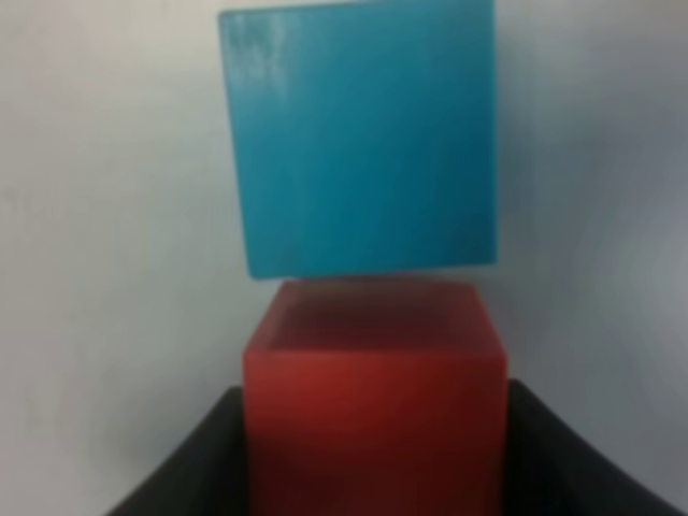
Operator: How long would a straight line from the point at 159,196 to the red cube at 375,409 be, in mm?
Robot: 65 mm
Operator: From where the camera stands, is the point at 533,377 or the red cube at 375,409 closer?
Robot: the red cube at 375,409
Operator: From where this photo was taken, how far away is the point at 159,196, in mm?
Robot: 139 mm
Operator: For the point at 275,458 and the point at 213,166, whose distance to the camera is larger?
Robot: the point at 213,166
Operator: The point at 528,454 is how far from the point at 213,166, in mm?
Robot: 83 mm
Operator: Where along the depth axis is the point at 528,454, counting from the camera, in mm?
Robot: 110 mm
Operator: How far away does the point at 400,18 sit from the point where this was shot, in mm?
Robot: 91 mm
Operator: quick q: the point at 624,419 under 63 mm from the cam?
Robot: no
